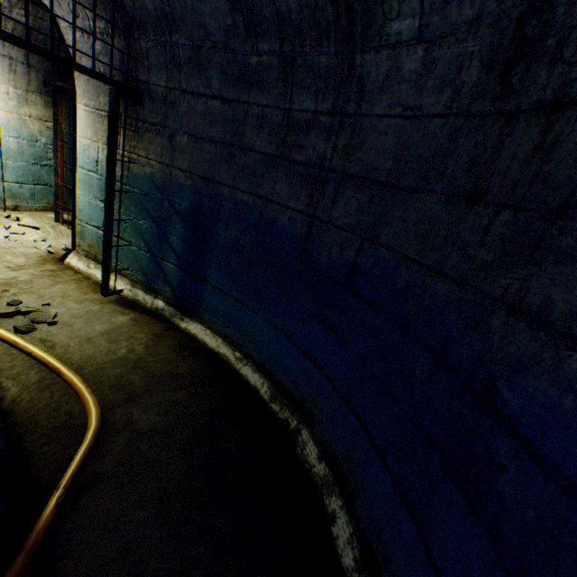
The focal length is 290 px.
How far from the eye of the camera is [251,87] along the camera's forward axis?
2.28 meters

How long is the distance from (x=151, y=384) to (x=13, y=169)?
4.52 meters

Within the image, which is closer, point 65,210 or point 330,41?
point 330,41

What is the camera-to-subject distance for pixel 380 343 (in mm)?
1625

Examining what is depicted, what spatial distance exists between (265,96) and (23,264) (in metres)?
3.53

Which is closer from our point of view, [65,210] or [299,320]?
[299,320]

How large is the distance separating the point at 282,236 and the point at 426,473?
69.1 inches

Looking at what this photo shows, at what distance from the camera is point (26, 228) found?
4.27 m

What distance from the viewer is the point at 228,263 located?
2.77m

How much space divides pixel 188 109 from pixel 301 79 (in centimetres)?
121

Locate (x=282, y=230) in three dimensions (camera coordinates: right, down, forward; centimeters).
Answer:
(-5, -47, 233)

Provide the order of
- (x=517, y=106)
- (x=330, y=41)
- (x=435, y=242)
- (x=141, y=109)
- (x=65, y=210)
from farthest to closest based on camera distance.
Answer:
(x=65, y=210) > (x=141, y=109) > (x=330, y=41) > (x=435, y=242) > (x=517, y=106)

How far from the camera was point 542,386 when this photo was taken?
883 mm

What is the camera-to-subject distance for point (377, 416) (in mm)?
1596

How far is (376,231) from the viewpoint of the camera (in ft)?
5.62

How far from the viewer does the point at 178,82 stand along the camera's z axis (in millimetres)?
2611

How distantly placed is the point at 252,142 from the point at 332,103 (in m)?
0.77

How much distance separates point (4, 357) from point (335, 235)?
2657 millimetres

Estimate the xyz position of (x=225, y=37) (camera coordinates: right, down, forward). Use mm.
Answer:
(-481, -1929, 2217)

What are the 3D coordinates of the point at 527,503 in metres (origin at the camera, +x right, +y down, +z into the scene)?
(0.70, 0.63, 0.85)

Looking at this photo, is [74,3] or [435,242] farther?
[74,3]

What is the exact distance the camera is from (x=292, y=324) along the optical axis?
233cm

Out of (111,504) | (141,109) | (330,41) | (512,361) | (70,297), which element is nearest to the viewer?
(512,361)
